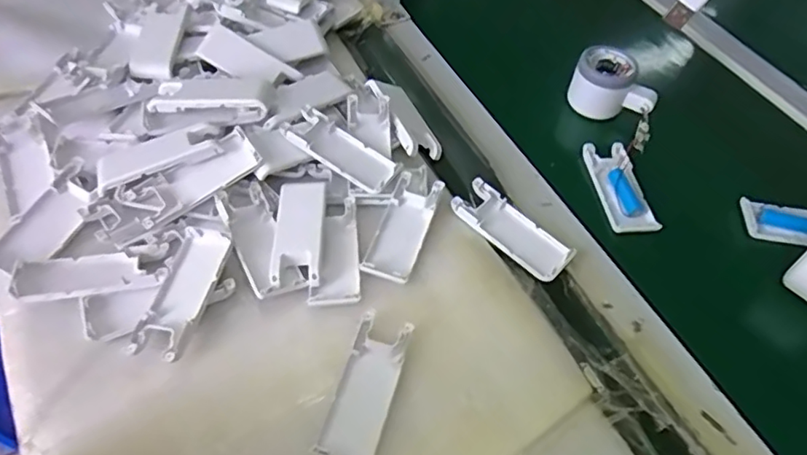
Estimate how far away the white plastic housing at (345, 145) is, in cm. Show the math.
Opposite edges: (284, 126), (381, 191)
Actual span ~ 10.1 cm
Span in the image = sqrt((381 - 284)**2 + (191 - 126)**2) = 117 px
Focal length ~ 580 px
Distance from the camera = focal length * actual span / span in the image = 580 * 10.1 / 117 = 50.1 cm
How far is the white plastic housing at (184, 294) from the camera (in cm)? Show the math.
Opposite edges: (198, 229), (134, 354)
Actual span ~ 10.2 cm
Span in the image = sqrt((198 - 134)**2 + (354 - 229)**2) = 140 px
Distance from the camera = focal length * actual span / span in the image = 580 * 10.2 / 140 = 42.3 cm
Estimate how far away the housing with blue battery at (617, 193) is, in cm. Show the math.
Opposite edges: (591, 142), (635, 232)
Actual span ~ 9.2 cm
Span in the image = sqrt((635 - 591)**2 + (232 - 142)**2) = 100 px
Distance from the camera = focal length * actual span / span in the image = 580 * 9.2 / 100 = 53.4 cm
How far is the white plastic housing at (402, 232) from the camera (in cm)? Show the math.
Opposite edges: (425, 166), (376, 276)
Actual span ~ 9.7 cm
Span in the image = sqrt((425 - 376)**2 + (276 - 166)**2) = 120 px
Distance from the camera = focal length * actual span / span in the image = 580 * 9.7 / 120 = 46.9 cm
